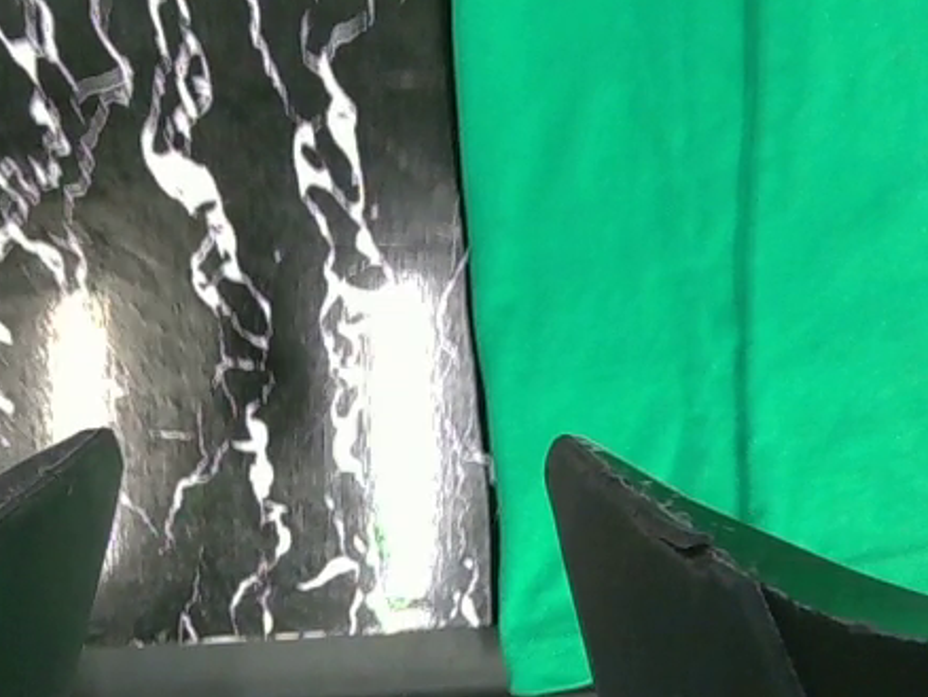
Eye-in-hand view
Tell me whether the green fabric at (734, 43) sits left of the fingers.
No.

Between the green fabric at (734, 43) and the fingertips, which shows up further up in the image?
The green fabric at (734, 43).

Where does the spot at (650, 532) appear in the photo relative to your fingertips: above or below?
Below.

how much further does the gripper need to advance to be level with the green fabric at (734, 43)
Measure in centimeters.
21.7 centimeters.

